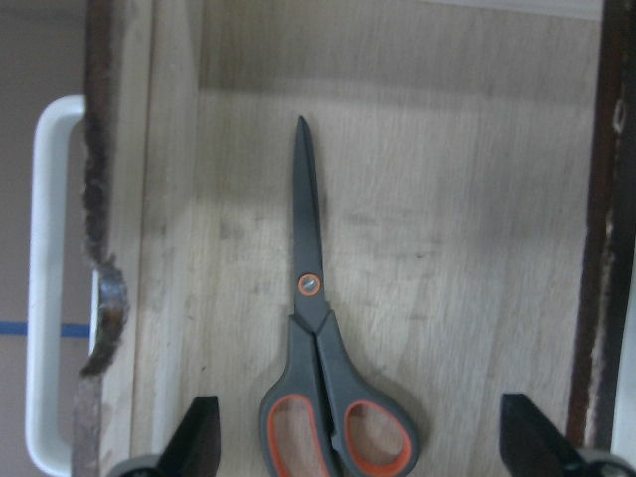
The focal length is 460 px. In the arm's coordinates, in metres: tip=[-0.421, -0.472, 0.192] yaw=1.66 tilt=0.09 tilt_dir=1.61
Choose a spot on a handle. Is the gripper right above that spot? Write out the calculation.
Handle: at (50, 451)
Going straight down, the gripper lands at: (334, 342)
Gap right in the picture ~ -0.129 m
Gap up in the picture ~ -0.040 m
Picture right, in the arm's axes = (cos(yaw), sin(yaw)) = (cos(1.66), sin(1.66)) = (-0.089, 0.996)
Picture up, in the arm's axes = (-sin(yaw), cos(yaw)) = (-0.996, -0.089)
Move = gap right * picture right + gap up * picture up = -0.129 * (-0.089, 0.996) + (-0.040) * (-0.996, -0.089) = (0.051, -0.125) m
Target = tip + move = (-0.421, -0.472) + (0.051, -0.125) = (-0.370, -0.597) m
Length of the move = sqrt(0.051**2 + (-0.125)**2) = 0.135 m
Lined up (within 0.02 m)? 0.135 >= 0.02, so no
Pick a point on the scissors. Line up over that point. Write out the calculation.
Scissors: at (321, 380)
Going straight down, the gripper lands at: (334, 342)
Gap right in the picture ~ -0.007 m
Gap up in the picture ~ -0.019 m
Picture right, in the arm's axes = (cos(yaw), sin(yaw)) = (cos(1.66), sin(1.66)) = (-0.089, 0.996)
Picture up, in the arm's axes = (-sin(yaw), cos(yaw)) = (-0.996, -0.089)
Move = gap right * picture right + gap up * picture up = -0.007 * (-0.089, 0.996) + (-0.019) * (-0.996, -0.089) = (0.020, -0.005) m
Target = tip + move = (-0.421, -0.472) + (0.020, -0.005) = (-0.401, -0.477) m
Length of the move = sqrt(0.020**2 + (-0.005)**2) = 0.021 m
Already lined up (within 0.02 m)? 0.021 >= 0.02, so no
